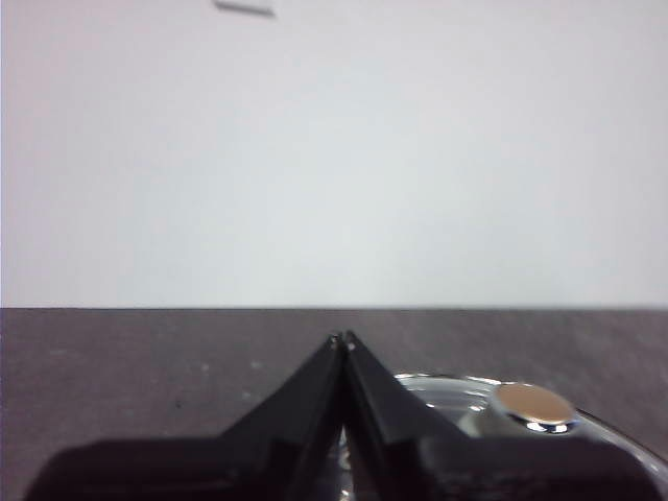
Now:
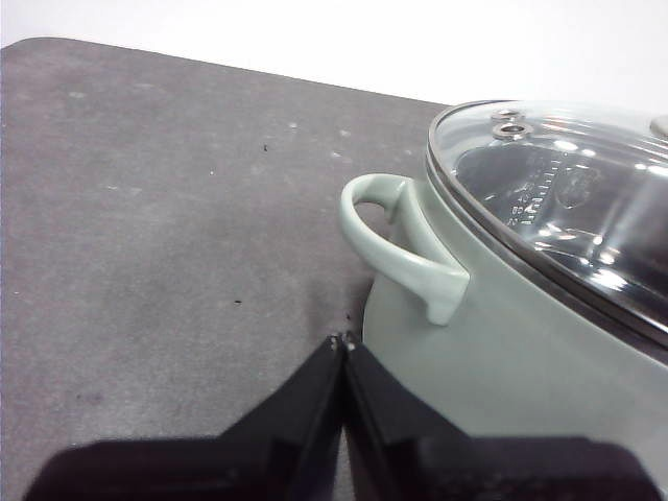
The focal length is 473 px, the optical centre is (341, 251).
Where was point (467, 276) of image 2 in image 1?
out of view
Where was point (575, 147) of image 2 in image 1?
hidden
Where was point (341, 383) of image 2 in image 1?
on the gripper
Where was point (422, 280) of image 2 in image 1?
out of view
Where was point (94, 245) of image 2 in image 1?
out of view
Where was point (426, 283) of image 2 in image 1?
out of view
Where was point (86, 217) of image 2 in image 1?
out of view
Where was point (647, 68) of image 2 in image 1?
[501, 251]
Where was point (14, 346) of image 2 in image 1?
out of view
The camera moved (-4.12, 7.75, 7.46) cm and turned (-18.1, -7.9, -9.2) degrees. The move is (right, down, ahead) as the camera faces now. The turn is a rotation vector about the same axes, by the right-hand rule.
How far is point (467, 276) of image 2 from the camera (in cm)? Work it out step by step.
In image 1: out of view, so can't triangulate
Depth by eye ≈ 16.6 cm
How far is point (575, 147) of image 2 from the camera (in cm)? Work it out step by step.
In image 1: hidden, so can't triangulate
Depth by eye ≈ 29.2 cm
